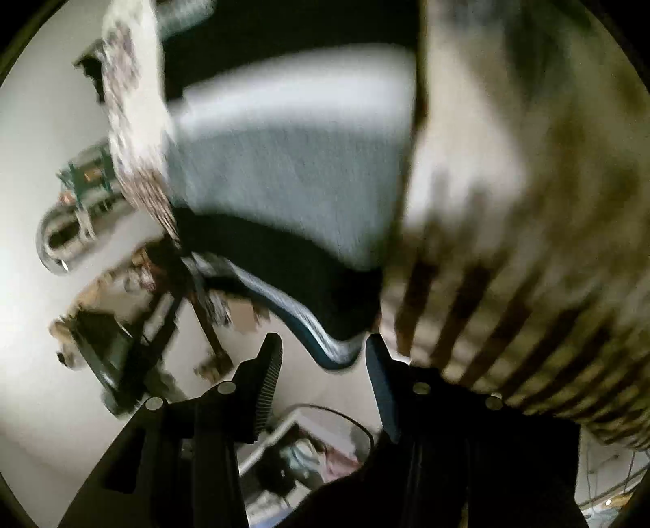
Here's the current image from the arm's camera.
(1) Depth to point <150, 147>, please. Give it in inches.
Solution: 9.7 inches
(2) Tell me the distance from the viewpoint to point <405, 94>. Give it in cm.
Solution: 8.0 centimetres
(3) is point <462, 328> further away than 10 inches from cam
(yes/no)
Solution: no
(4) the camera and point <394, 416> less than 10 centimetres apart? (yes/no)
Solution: yes
